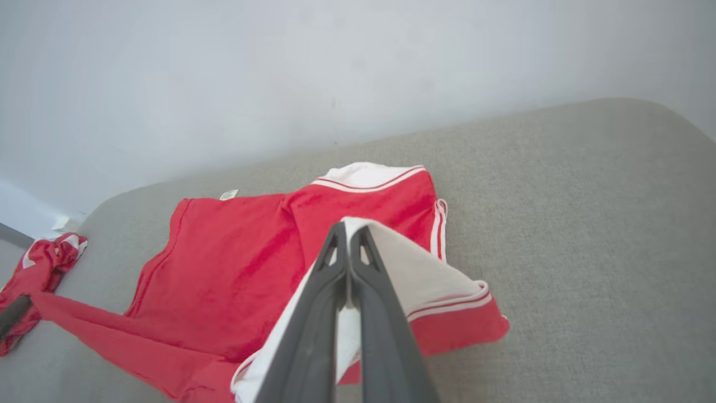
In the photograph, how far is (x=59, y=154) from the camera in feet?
2.25

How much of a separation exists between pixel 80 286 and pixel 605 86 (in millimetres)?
911

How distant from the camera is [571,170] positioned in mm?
299

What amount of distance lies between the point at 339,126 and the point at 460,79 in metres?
0.24

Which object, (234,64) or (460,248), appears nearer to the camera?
(460,248)

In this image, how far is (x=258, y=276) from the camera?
31.2 cm

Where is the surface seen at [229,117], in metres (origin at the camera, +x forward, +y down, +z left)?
(0.572, -0.221, 0.271)

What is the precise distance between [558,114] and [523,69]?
14.4 cm

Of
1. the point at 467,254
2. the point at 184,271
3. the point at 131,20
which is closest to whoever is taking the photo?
the point at 467,254

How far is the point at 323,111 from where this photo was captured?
21.49 inches

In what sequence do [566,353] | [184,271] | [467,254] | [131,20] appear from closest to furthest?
[566,353] → [467,254] → [184,271] → [131,20]

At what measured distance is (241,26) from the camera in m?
0.44

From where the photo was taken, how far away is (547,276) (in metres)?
0.24

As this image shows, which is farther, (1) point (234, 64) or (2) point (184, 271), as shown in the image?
(1) point (234, 64)

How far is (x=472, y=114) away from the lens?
524 mm

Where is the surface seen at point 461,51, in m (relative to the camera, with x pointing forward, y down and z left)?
(0.444, -0.280, -0.170)

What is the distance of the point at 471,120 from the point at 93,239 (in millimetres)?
726

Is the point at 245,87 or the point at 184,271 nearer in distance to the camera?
the point at 184,271

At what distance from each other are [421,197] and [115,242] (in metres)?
0.48

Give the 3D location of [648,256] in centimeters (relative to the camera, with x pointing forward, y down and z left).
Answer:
(22.7, 3.0, -25.2)

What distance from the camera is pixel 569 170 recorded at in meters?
0.30

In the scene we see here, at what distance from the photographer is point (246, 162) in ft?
2.18

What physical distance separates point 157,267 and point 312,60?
0.41 meters
